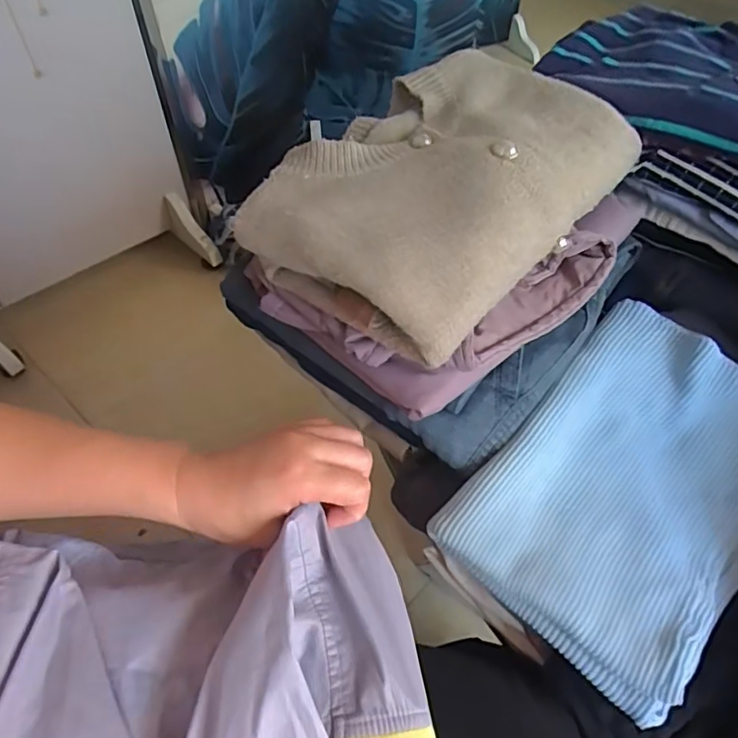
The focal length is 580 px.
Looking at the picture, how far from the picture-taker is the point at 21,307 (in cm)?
108.2

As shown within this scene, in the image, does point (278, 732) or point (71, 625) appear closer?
point (278, 732)

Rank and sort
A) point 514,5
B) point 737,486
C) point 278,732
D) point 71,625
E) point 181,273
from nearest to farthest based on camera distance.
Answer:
point 278,732 < point 71,625 < point 737,486 < point 181,273 < point 514,5

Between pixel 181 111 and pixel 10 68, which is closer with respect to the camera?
pixel 10 68

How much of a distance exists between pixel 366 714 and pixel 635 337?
1.103 ft

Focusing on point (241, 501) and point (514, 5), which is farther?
point (514, 5)

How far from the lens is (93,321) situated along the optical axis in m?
1.124

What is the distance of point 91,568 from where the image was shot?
1.245 feet

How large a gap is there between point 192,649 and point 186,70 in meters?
1.017

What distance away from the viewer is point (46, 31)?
0.905 m

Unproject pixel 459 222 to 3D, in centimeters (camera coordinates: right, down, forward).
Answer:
(5.7, -9.1, 35.4)

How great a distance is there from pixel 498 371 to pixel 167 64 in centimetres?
89.5

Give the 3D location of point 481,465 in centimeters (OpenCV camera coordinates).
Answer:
(7.9, 6.8, 40.3)

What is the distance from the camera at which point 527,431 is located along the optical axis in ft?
1.352

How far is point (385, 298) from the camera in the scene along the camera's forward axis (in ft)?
1.075

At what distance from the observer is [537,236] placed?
1.213 ft

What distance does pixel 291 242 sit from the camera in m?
0.356

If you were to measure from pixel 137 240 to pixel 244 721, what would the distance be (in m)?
1.169

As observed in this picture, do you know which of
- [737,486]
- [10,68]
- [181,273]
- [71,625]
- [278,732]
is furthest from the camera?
[181,273]

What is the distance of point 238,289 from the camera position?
493 millimetres

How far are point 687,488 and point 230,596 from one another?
325mm

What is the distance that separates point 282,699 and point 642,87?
50.1 cm

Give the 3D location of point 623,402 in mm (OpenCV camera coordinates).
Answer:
(197, 25, 440)
